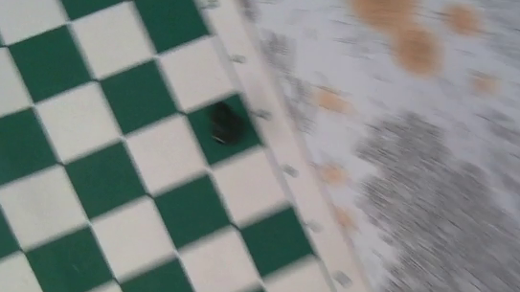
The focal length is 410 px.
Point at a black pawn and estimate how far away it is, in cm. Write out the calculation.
Position in the image: (225, 121)
Endpoints: (226, 104), (226, 144)
Size in the image = 144 − 104 = 40 px
Physical size ≈ 2.2 cm
Depth = focal length × physical size / size in the image = 410 × 2.2 / 40 = 22.6 cm
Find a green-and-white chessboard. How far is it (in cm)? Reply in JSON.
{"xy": [106, 229], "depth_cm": 23.4}
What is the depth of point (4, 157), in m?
0.229
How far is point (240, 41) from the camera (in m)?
0.250
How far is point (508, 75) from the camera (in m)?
0.273
